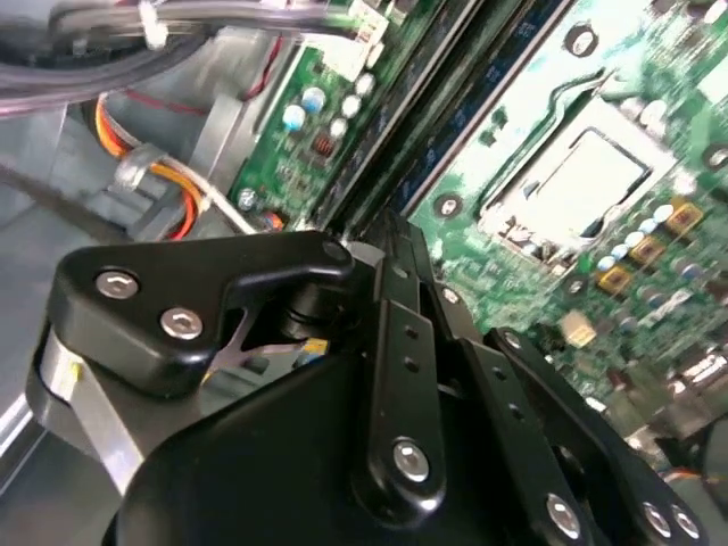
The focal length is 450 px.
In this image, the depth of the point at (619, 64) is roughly 15.8 cm.
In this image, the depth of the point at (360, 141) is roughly 16.7 cm.
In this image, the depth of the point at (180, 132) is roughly 18.9 cm.
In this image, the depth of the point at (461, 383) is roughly 9.8 cm.
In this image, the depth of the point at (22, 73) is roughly 10.1 cm.
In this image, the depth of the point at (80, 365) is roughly 7.2 cm.
